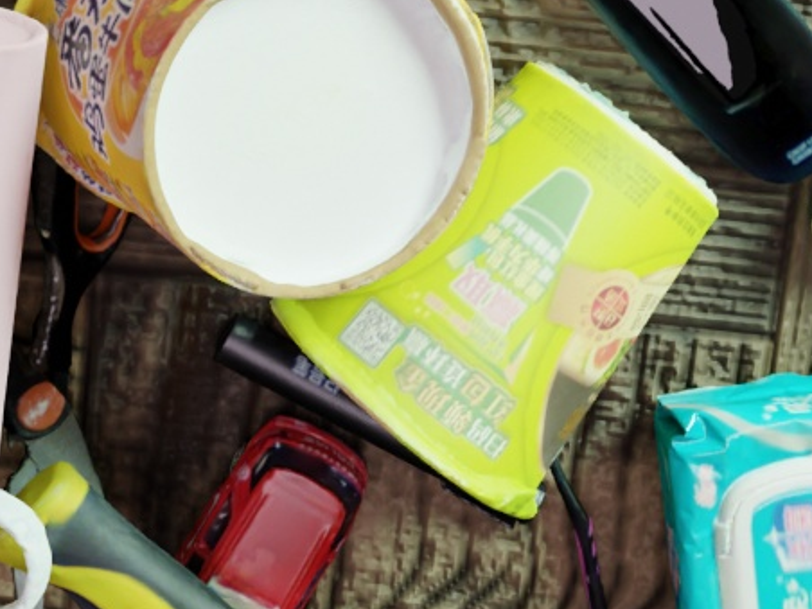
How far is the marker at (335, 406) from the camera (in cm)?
60.3
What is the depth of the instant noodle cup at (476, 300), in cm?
55.0
